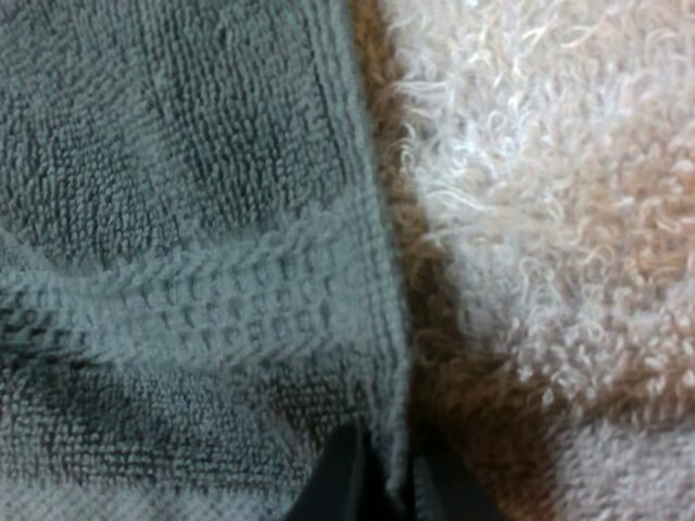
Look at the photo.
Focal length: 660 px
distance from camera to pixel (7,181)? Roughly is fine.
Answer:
~14 centimeters
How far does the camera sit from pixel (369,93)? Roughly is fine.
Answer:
~12 centimeters
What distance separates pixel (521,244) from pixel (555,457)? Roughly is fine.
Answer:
~4 centimeters
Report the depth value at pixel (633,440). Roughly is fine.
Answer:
~12 centimeters
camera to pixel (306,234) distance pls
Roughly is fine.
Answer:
~12 centimeters
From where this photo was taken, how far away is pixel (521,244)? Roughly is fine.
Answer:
~12 centimeters
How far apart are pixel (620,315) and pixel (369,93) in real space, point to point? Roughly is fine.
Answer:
~6 centimeters
